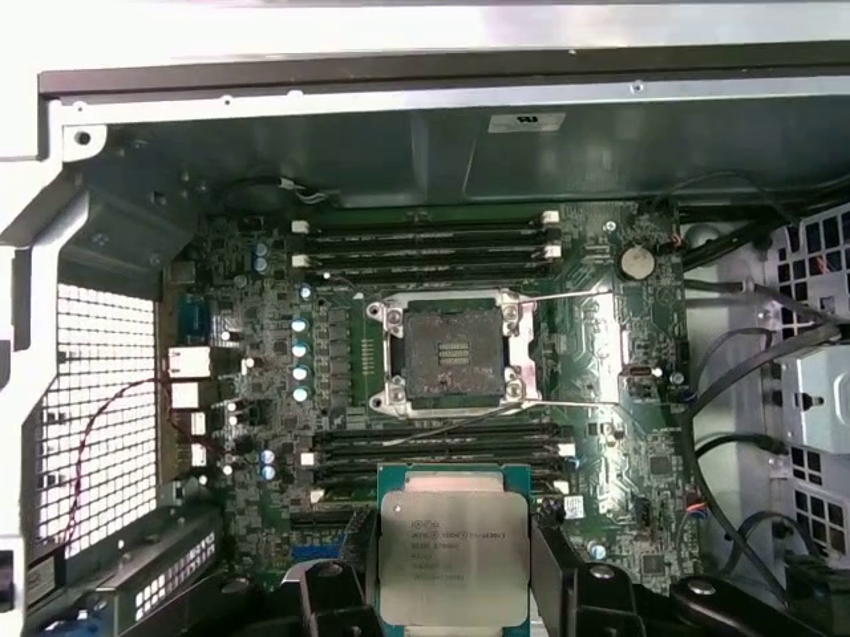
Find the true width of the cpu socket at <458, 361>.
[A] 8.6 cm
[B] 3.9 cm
A
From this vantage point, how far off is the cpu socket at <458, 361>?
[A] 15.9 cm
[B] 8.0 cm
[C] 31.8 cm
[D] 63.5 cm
C
